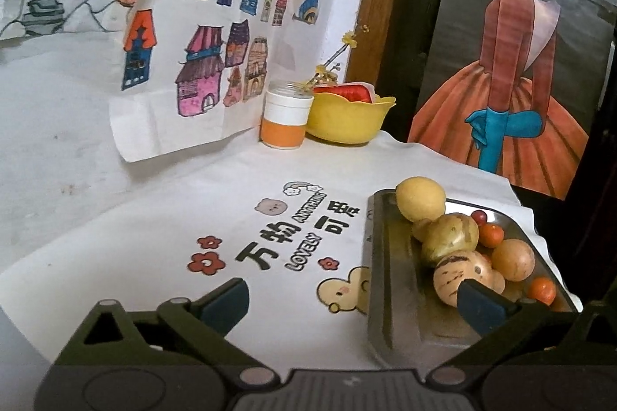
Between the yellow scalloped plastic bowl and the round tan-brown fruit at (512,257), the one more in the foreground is the round tan-brown fruit.
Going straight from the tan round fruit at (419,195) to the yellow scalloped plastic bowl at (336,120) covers 28 centimeters.
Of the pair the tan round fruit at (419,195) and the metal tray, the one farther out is the tan round fruit.
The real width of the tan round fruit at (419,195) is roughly 6 centimeters.
